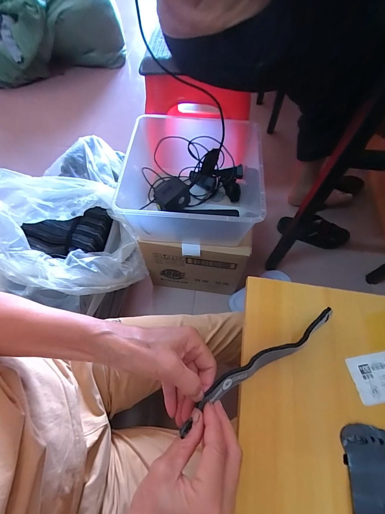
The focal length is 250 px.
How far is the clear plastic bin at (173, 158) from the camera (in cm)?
60.7
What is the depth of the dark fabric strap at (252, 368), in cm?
27.4
